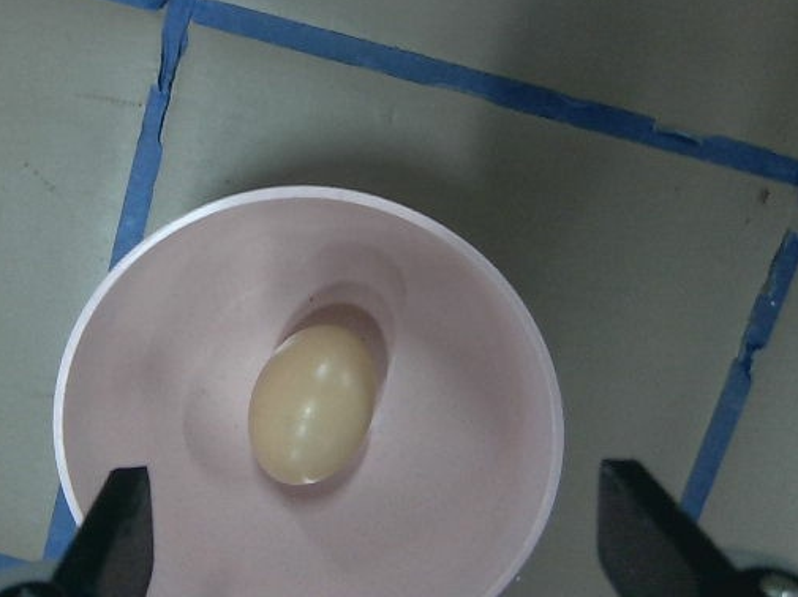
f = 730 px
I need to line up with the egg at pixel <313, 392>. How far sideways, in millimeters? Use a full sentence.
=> Taken left-right from the claw, the egg at pixel <313, 392> is located 13 mm to the left.
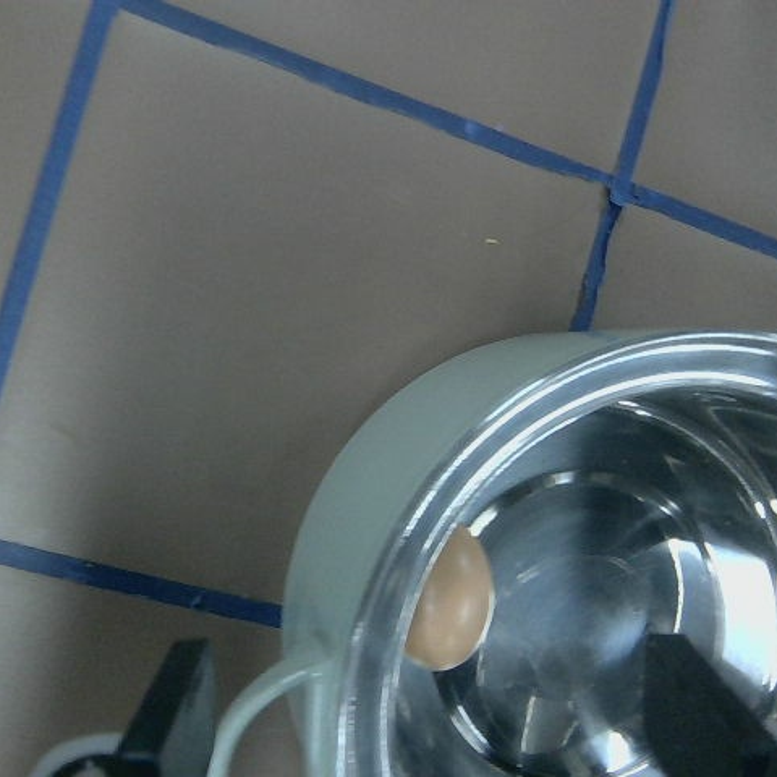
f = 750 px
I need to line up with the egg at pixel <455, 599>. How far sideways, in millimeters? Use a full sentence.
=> Taken left-right from the claw, the egg at pixel <455, 599> is located 19 mm to the right.
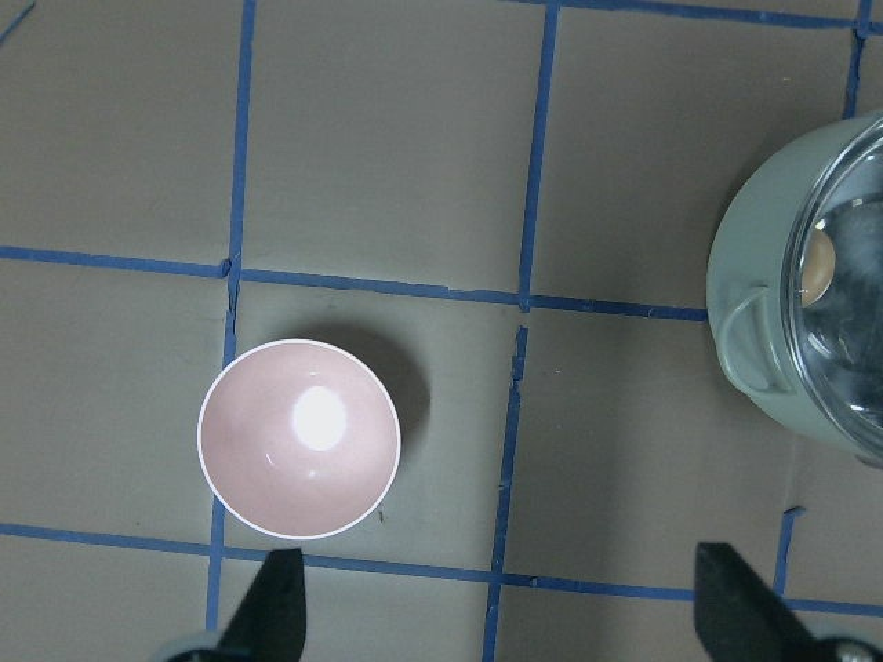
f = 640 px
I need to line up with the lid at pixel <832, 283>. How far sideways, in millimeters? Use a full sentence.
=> Taken left-right from the claw, the lid at pixel <832, 283> is located 274 mm to the right.
